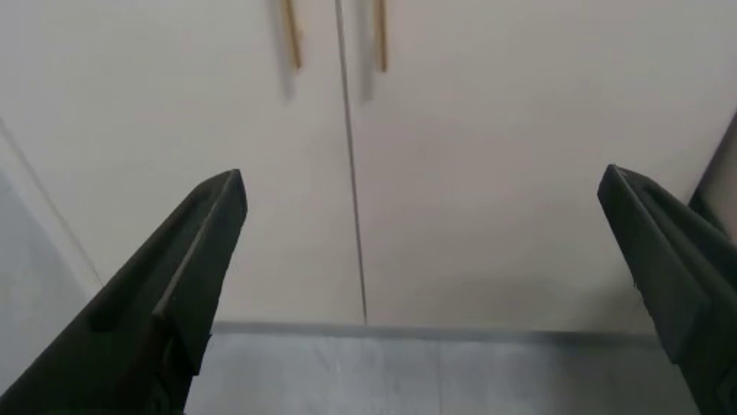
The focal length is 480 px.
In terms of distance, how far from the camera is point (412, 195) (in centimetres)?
56.4

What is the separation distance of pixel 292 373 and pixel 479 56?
0.60m

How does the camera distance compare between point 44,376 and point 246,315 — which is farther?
point 246,315

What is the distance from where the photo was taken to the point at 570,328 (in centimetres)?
71.3

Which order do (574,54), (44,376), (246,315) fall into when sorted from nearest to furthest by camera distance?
(44,376)
(574,54)
(246,315)

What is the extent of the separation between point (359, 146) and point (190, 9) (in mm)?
206

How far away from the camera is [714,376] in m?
0.08

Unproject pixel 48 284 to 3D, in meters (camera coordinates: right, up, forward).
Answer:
(-0.421, -0.102, 0.645)

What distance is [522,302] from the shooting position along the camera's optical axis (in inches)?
26.93

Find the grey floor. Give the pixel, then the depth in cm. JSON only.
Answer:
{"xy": [407, 373], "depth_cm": 79.7}

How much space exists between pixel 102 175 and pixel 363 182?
0.30 meters

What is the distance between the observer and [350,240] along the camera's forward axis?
2.030 feet

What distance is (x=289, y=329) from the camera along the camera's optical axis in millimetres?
841

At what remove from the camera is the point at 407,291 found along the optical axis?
68.5cm

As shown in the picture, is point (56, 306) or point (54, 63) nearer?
point (54, 63)

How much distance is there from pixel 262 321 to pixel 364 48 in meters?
0.47

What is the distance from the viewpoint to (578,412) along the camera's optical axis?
74.1 cm

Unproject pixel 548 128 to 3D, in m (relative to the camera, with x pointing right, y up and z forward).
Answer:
(0.188, 0.082, 0.493)
